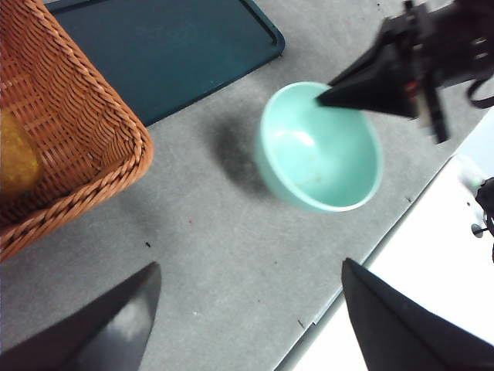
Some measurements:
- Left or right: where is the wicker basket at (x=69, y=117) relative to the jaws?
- left
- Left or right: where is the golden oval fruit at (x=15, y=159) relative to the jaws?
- left
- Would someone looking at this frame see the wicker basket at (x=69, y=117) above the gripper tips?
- yes
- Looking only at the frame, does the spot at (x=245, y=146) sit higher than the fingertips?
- yes
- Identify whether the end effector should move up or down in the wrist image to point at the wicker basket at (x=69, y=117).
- up
